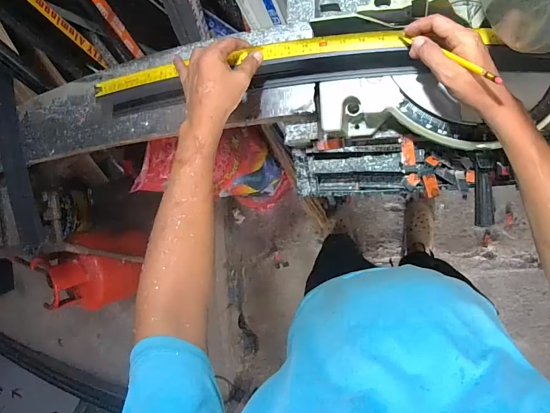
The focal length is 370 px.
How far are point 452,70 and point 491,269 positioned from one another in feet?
3.724

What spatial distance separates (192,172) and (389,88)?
0.946 ft

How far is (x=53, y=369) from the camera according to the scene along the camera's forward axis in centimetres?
176.9

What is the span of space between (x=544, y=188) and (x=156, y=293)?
1.315 ft

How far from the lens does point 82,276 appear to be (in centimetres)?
122.4

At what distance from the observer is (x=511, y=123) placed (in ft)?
1.076

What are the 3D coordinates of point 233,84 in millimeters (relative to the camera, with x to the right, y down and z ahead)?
(-55, -148, 442)

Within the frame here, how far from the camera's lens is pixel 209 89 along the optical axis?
1.415ft

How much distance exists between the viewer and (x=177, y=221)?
381 millimetres

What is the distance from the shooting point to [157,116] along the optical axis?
599 millimetres

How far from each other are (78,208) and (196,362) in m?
1.387

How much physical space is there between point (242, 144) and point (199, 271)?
28.46 inches

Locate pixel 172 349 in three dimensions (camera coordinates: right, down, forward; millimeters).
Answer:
(-95, 124, 305)

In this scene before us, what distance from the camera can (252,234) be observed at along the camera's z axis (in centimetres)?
150.2

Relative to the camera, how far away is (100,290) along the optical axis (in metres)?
1.295

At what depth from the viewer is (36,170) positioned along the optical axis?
1042mm

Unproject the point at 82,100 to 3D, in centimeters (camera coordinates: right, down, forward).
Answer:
(-39.5, -20.1, 65.3)
